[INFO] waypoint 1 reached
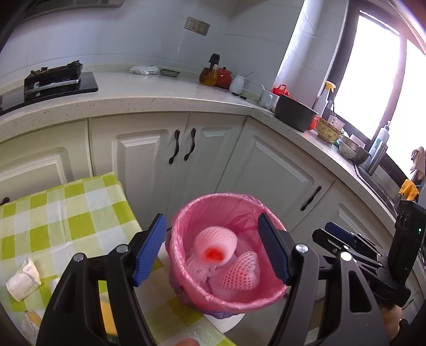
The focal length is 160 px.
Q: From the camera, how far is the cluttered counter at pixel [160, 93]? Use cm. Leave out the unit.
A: 37.1
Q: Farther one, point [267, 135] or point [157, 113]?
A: point [267, 135]
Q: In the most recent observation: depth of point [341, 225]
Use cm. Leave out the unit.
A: 45.7
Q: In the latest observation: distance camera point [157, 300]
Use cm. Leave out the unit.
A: 19.8
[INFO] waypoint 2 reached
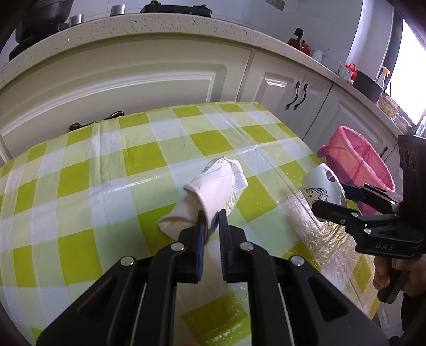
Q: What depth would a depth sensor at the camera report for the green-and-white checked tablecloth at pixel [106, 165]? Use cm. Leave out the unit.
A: 19.9
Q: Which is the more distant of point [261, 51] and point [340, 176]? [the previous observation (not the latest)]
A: point [261, 51]
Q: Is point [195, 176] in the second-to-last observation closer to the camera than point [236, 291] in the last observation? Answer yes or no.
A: No.
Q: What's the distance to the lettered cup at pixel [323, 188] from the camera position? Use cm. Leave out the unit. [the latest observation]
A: 15.3
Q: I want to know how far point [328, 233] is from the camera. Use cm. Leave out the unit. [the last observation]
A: 19.4
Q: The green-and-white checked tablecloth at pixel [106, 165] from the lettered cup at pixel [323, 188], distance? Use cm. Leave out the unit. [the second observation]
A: 27.9
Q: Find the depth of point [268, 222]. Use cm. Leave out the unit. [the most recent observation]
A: 19.2
